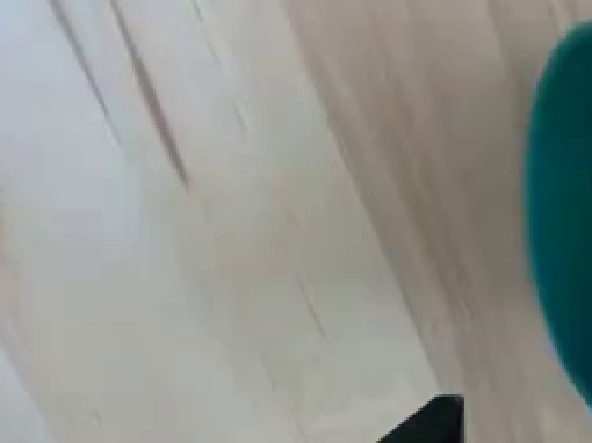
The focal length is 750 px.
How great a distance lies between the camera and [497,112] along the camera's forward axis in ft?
0.579

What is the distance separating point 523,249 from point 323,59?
0.065m

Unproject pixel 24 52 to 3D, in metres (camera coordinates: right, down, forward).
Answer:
(-0.055, -0.035, 0.180)

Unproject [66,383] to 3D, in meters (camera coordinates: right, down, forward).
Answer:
(-0.052, 0.039, 0.190)

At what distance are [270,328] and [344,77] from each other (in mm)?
62

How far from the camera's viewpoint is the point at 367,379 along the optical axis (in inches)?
7.38

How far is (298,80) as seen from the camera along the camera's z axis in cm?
17.8

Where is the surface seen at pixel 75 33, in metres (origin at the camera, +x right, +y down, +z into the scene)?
(-0.045, -0.039, 0.179)

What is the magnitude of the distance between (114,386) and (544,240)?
107 millimetres

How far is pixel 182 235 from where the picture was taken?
0.184m

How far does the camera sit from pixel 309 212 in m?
0.182

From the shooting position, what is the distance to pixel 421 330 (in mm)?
185

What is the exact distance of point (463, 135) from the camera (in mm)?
178

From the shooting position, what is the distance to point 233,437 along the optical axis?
19.1 cm

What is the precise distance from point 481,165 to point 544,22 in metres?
0.037

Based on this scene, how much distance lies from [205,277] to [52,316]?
0.116 feet

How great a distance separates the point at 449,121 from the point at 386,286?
1.67 inches

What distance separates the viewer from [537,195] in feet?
0.540
